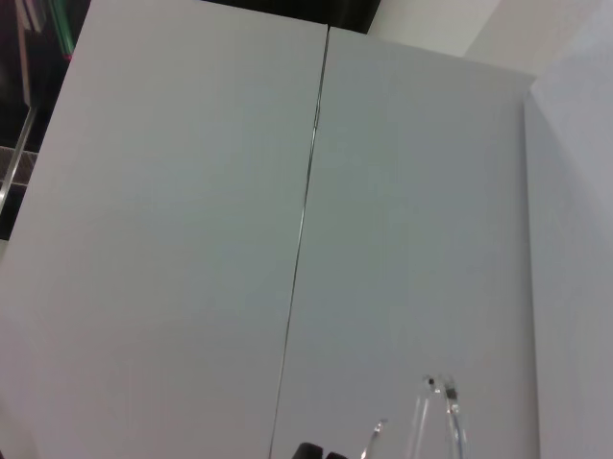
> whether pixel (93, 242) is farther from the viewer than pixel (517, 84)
No
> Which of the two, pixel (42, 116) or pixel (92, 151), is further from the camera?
Pixel (42, 116) is deeper.
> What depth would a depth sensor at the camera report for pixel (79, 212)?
Roughly 82.6 centimetres.
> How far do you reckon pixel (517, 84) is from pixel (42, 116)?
Roughly 391.0 centimetres.
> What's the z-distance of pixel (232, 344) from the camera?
Close to 79.7 centimetres.
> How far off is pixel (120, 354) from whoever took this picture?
The depth is 77.1 centimetres.
